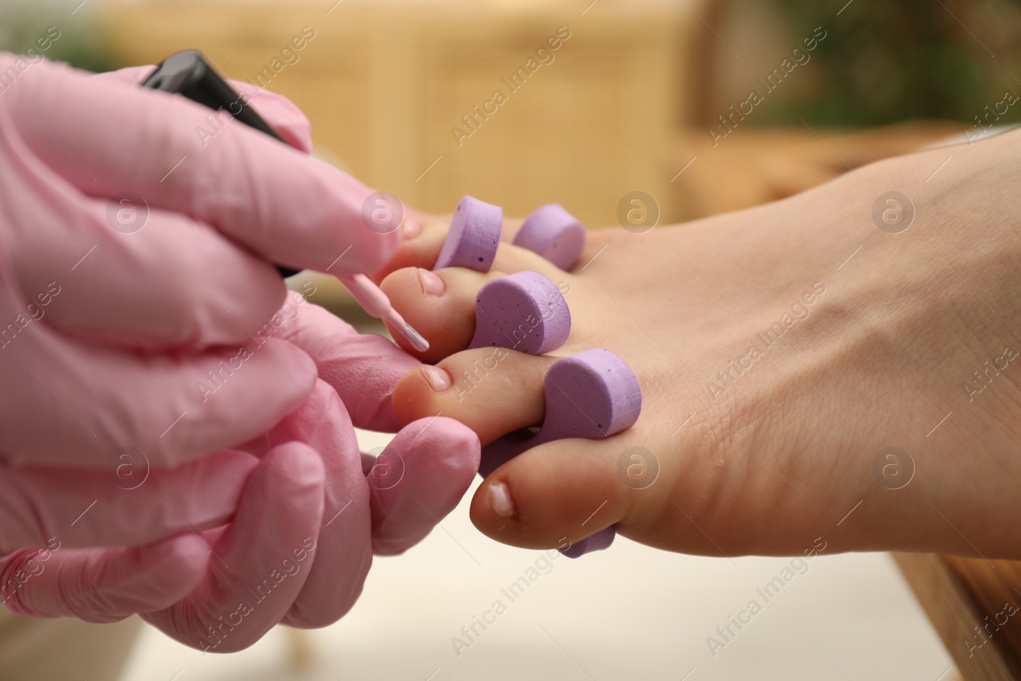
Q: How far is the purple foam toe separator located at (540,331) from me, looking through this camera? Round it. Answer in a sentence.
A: The purple foam toe separator located at (540,331) appears at a camera distance of 10 inches.
